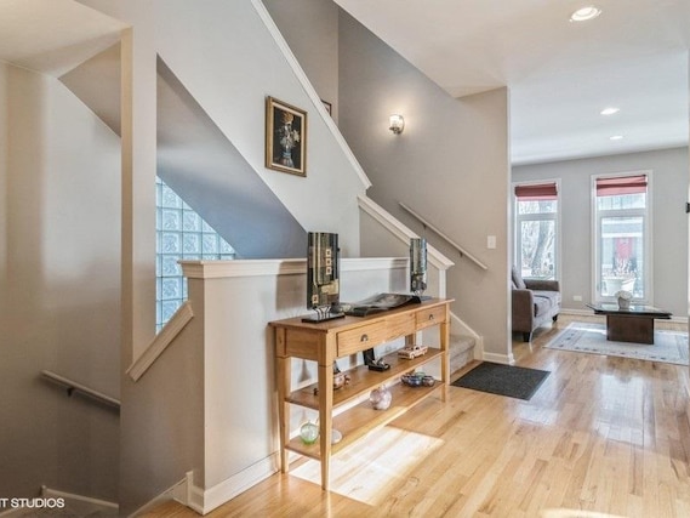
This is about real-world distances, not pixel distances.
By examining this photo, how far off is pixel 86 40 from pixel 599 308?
5366mm

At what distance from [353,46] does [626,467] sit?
15.2 ft

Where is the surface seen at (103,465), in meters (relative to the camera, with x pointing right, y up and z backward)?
(-1.83, -1.56, -3.22)

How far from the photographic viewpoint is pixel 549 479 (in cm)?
195

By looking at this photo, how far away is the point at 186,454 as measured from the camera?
1.89 meters

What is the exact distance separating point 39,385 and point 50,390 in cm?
8

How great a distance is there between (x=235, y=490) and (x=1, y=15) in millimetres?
2617

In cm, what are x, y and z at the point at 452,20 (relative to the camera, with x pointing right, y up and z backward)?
(72, 159, -281)

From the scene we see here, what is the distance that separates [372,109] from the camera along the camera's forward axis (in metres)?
4.72

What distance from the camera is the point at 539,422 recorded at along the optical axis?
8.53 ft

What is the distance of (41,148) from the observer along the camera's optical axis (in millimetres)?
2885

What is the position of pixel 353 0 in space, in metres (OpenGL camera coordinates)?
(0.05, 1.63, -2.67)

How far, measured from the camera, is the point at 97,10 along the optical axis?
210cm

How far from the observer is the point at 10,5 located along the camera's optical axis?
2083 millimetres

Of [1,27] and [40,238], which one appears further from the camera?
[40,238]

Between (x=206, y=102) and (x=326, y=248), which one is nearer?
(x=326, y=248)

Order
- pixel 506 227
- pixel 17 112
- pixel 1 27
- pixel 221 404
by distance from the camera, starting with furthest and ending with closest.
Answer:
pixel 506 227
pixel 17 112
pixel 1 27
pixel 221 404

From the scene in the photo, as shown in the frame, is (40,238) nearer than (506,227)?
Yes

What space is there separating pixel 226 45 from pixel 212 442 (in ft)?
7.68

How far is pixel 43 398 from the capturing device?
2941mm

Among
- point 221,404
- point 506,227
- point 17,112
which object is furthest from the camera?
point 506,227

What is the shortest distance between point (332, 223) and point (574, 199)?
5.04 m

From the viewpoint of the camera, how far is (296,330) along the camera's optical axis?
1.99 metres
